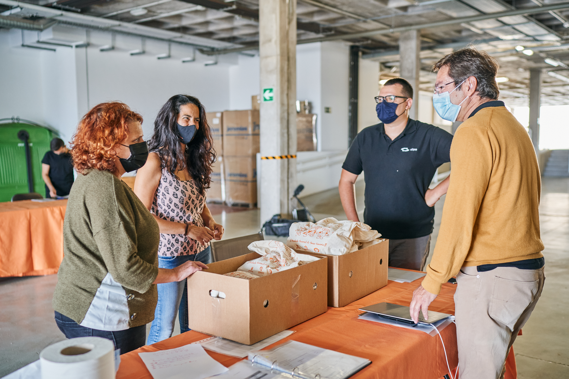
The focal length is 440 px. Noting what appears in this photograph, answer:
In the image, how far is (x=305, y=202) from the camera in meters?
9.03

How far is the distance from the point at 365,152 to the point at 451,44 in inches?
364

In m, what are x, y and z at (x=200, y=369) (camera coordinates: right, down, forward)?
(-0.22, 0.47, 1.16)

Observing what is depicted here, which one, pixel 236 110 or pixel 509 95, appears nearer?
pixel 236 110

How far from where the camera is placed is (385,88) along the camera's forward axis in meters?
2.48

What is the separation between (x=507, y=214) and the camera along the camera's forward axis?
4.44ft

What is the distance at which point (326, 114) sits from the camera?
1020 centimetres

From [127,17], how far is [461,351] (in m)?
8.58

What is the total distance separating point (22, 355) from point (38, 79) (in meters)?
7.41

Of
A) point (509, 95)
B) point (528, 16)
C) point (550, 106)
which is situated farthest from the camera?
point (550, 106)

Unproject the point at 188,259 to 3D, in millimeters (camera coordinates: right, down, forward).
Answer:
(-460, 336, 2102)

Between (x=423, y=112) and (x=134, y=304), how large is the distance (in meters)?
20.0

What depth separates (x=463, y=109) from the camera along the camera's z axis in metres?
1.52

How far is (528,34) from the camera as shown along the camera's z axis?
909 cm

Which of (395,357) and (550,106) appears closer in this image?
(395,357)

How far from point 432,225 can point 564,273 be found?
3.03 meters

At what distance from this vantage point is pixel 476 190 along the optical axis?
1.31 m

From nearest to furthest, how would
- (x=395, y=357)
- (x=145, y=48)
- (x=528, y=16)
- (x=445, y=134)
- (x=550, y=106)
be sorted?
(x=395, y=357), (x=445, y=134), (x=528, y=16), (x=145, y=48), (x=550, y=106)

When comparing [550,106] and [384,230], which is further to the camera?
[550,106]

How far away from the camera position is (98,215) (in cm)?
130

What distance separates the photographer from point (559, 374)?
2662 millimetres

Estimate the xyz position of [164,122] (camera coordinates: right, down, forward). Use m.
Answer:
(-0.57, -0.32, 2.08)

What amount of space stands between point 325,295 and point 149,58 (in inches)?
362
